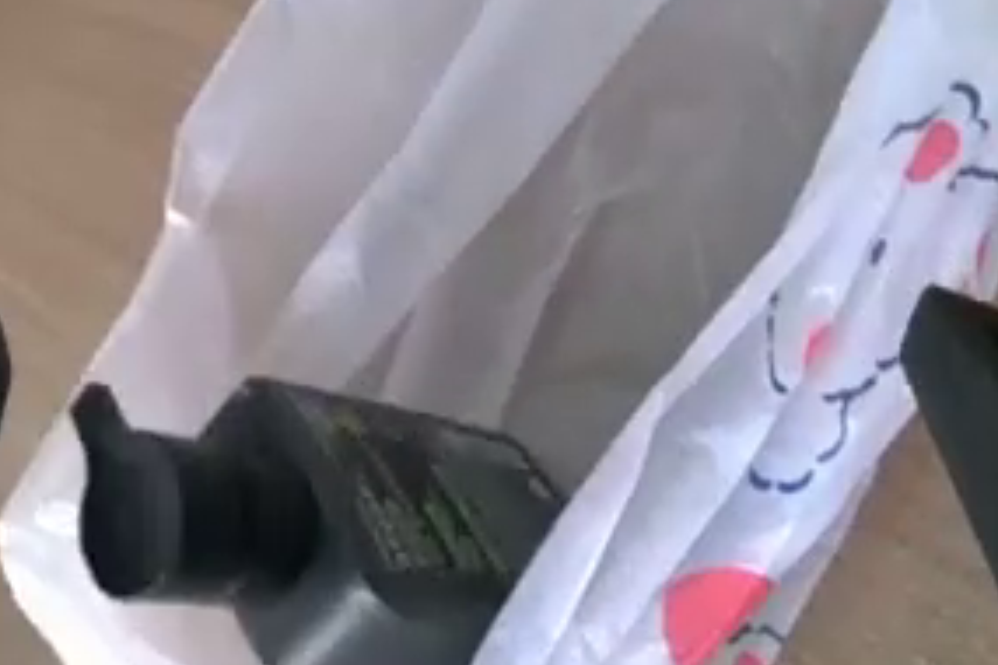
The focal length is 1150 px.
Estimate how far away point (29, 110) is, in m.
0.51
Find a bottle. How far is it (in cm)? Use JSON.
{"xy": [348, 516], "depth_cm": 21.3}
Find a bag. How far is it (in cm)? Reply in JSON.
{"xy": [684, 29], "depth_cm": 30.3}
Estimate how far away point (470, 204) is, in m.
0.32
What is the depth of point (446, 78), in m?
0.33
